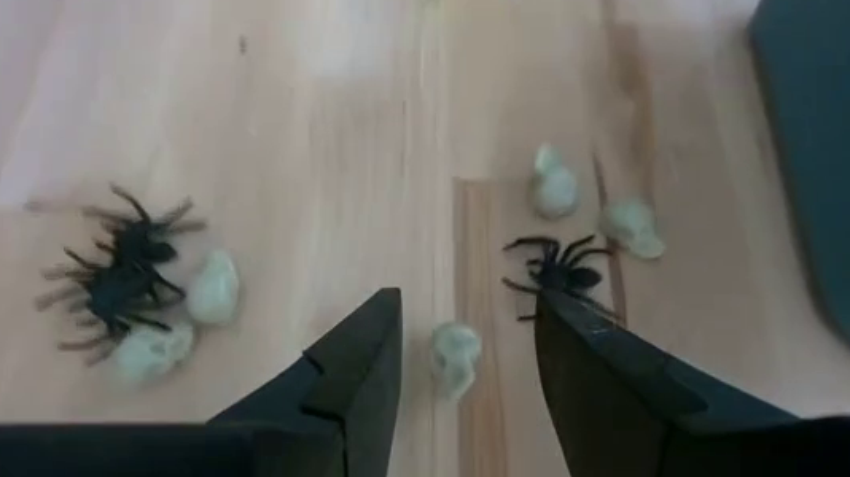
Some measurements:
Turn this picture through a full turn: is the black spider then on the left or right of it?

right

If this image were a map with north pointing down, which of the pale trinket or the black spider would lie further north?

the pale trinket

